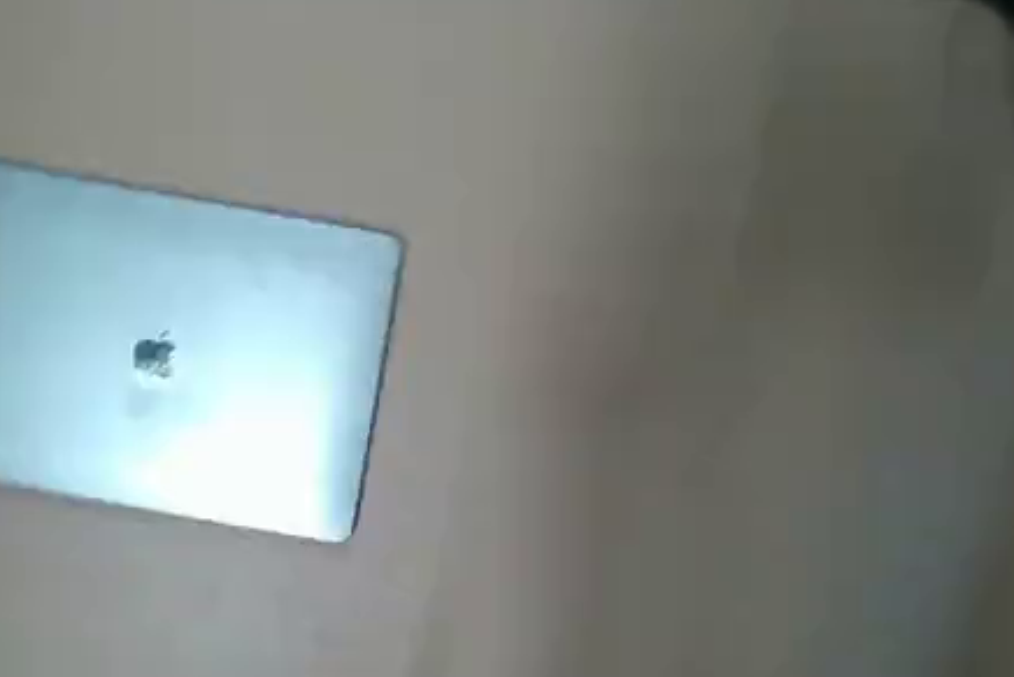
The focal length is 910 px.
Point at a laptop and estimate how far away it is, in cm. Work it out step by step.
Pixel: (170, 352)
Edges: (127, 506), (182, 197)
Size in pixels = √((182 - 127)² + (506 - 197)²) = 314 px
Physical size ≈ 21.3 cm
Distance = focal length · physical size / size in pixels = 910 · 21.3 / 314 = 61.7 cm
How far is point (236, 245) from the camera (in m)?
0.604
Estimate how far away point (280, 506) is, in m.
0.619
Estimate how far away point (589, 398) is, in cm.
61.6
